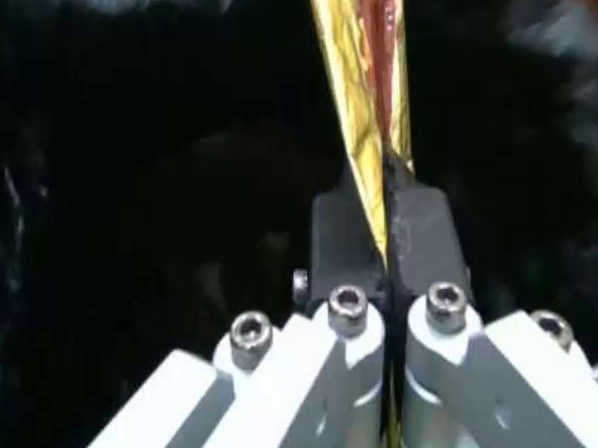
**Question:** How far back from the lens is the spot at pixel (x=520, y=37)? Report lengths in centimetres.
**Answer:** 13.6 centimetres.

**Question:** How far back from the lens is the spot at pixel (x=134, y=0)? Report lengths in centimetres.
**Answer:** 14.2 centimetres.

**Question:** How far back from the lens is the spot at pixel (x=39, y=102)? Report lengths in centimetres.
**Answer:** 16.0 centimetres.

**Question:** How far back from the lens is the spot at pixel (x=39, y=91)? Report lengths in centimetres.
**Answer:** 15.8 centimetres.

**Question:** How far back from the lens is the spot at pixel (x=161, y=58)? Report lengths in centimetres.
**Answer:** 15.8 centimetres.

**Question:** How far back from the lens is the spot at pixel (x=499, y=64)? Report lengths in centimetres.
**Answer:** 14.1 centimetres.

